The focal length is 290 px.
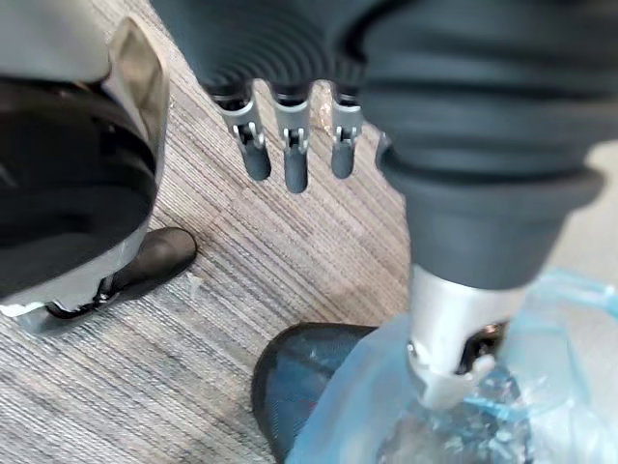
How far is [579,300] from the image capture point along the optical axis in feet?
0.543

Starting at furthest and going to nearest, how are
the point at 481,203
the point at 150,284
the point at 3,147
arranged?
the point at 150,284 → the point at 3,147 → the point at 481,203

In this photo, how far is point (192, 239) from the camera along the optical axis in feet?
1.348

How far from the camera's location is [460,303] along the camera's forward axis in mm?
62

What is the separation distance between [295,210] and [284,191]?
0.116 feet

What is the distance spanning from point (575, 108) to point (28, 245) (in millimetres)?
129

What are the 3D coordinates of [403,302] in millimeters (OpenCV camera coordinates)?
(156, 115, 538)

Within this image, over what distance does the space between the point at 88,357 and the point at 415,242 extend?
0.448m

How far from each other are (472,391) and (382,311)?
0.449 m

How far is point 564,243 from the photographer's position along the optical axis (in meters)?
0.426

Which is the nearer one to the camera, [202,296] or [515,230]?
[515,230]

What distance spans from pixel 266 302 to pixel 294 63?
414 mm

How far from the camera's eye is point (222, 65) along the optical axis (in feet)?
0.221

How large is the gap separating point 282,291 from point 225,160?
0.220 meters

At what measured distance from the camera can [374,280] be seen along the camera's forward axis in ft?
1.700

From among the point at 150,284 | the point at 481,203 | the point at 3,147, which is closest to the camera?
the point at 481,203

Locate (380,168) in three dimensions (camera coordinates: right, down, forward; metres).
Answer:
(0.013, -0.015, 0.061)

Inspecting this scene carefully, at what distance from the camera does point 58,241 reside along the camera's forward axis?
0.091m

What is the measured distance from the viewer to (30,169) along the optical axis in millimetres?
74

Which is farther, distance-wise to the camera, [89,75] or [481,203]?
[89,75]

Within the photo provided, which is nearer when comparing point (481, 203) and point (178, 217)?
point (481, 203)

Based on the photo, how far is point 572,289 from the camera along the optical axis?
164mm

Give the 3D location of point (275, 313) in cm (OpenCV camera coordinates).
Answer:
(-6.5, 11.4, 45.0)
